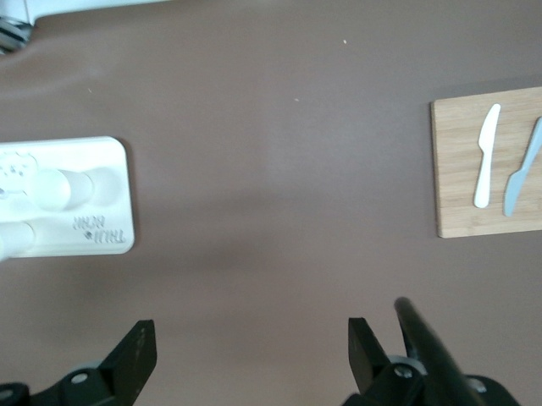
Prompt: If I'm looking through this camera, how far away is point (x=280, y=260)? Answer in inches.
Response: That's 24.1 inches.

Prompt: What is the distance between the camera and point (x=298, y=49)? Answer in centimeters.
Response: 56.7 centimeters from the camera.

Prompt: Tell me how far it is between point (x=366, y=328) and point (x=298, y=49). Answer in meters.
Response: Best guess: 0.539 meters.

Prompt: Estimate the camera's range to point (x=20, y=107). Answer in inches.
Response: Roughly 24.2 inches from the viewpoint.

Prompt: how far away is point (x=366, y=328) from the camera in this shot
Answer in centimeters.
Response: Close to 13.4 centimeters.

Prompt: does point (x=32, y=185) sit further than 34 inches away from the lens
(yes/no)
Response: No

